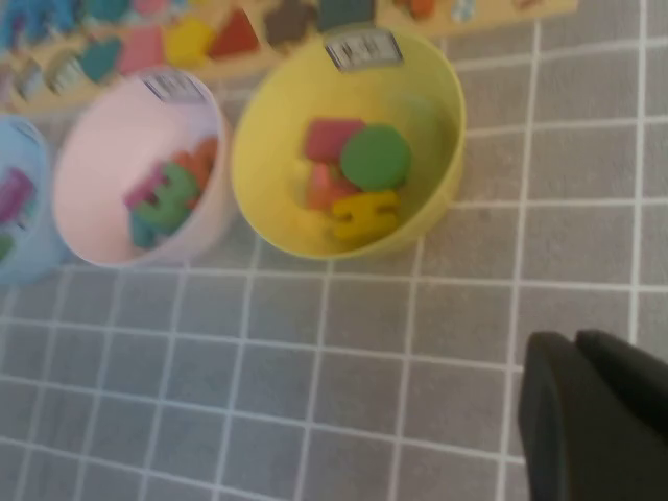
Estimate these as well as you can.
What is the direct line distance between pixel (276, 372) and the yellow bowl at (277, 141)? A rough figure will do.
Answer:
5in or so.
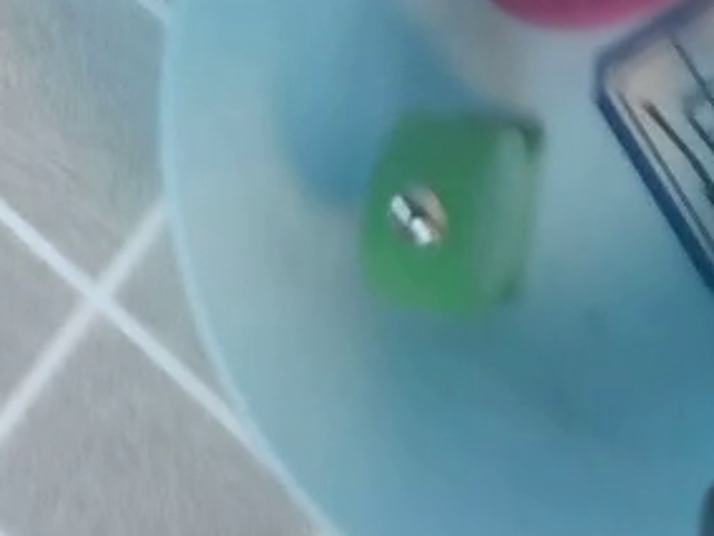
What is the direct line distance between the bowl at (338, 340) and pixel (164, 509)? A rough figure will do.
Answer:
2in or so.
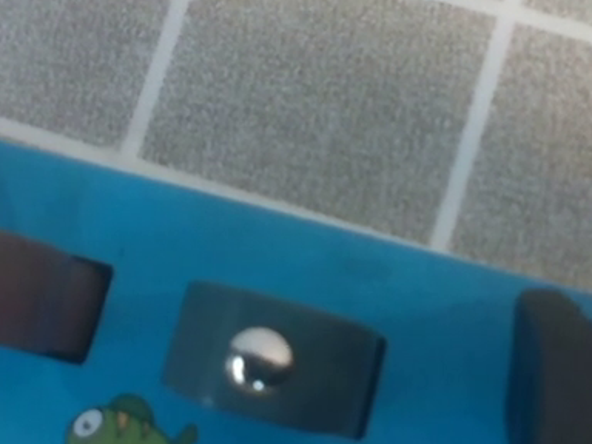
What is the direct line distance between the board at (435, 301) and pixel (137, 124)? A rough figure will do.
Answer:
2in or so.
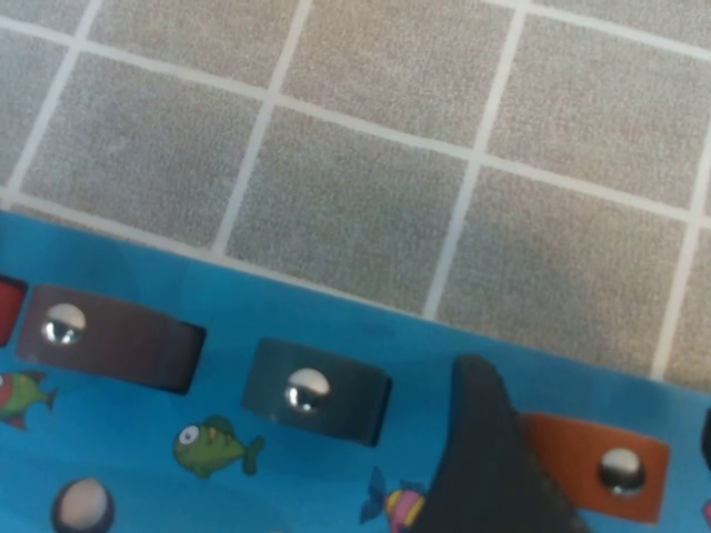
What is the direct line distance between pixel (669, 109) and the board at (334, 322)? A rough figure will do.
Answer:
4in or so.
